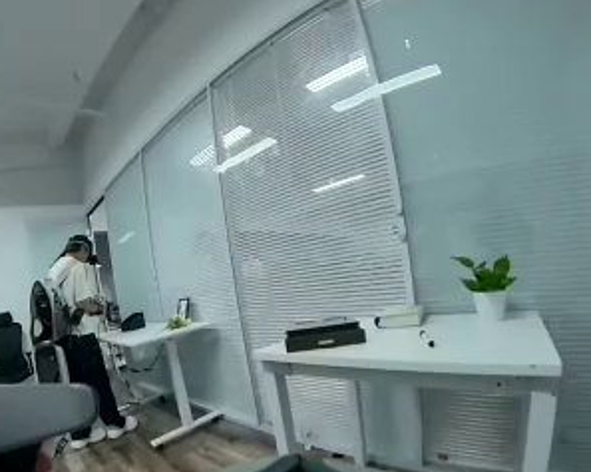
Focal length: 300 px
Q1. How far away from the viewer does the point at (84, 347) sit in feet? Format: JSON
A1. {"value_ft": 5.8}

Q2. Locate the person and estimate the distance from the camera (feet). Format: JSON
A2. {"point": [78, 305], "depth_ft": 5.8}

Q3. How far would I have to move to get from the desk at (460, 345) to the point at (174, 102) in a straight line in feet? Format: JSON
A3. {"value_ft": 8.4}

